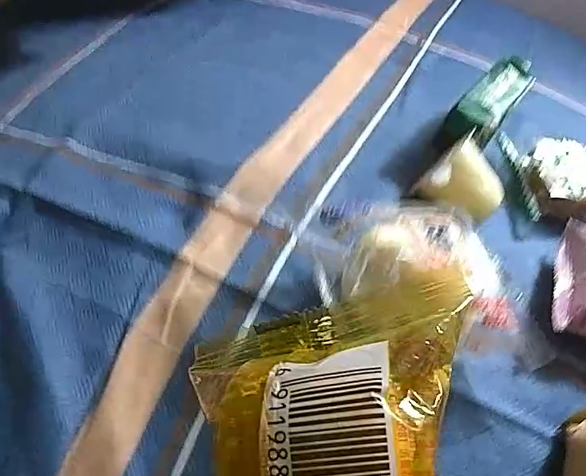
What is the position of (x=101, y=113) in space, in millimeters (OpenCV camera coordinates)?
(-124, -87, 297)

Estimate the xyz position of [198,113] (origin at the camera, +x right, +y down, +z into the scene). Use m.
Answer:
(-0.058, -0.079, 0.292)

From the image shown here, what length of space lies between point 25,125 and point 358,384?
0.31 meters

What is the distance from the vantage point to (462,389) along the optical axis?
190 millimetres

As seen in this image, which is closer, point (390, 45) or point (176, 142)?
point (176, 142)

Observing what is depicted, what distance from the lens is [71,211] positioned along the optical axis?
0.805ft

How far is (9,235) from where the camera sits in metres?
0.24

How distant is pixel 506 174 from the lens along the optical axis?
271 millimetres

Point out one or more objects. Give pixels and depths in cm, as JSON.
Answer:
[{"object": "blue tablecloth", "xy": [47, 256], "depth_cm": 22.8}]

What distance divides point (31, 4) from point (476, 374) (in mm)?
538

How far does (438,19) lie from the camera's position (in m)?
0.39

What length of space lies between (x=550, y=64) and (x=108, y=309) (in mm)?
387

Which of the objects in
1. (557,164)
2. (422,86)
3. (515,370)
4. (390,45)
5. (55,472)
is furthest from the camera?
(390,45)

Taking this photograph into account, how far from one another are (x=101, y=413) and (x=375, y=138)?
208 millimetres

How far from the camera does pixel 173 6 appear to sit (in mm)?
392

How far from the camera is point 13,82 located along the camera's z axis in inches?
13.10

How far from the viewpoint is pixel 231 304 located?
0.696 feet

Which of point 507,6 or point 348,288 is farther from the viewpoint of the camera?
point 507,6
